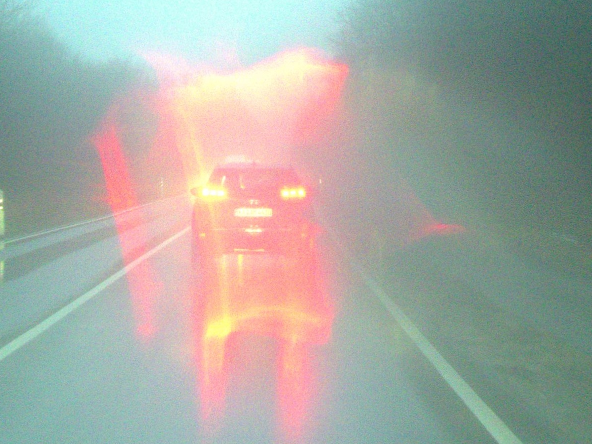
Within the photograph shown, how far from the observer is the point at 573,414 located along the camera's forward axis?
1078 centimetres

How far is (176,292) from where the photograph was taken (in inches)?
899

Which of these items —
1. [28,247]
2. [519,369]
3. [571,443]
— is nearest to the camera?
[571,443]

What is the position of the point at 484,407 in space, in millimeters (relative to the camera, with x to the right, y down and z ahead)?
(1181, 1155, 10733)

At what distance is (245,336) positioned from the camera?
74.9ft

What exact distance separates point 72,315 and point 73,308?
0.10m

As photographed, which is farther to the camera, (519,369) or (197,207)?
(197,207)

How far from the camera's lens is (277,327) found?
2282 centimetres

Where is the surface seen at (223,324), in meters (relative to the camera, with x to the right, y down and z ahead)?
(-0.97, 1.37, 22.93)

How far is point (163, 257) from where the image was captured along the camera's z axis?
74.5 feet

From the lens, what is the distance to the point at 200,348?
74.9 ft

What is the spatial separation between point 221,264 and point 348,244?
172cm

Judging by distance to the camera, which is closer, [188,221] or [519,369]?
[519,369]

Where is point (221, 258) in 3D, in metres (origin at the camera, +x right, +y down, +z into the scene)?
(-1.00, 0.48, 22.87)

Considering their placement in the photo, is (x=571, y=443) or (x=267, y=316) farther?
(x=267, y=316)

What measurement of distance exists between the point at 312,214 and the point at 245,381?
2400 mm

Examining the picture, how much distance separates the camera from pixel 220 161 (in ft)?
74.7

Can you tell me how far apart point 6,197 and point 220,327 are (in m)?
17.0

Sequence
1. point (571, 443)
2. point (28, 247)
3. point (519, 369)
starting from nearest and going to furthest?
point (571, 443) < point (519, 369) < point (28, 247)

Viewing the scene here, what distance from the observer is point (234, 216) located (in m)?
22.8

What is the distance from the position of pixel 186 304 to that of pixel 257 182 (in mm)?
1893

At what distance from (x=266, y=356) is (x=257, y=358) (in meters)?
0.12

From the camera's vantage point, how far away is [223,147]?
22657 millimetres
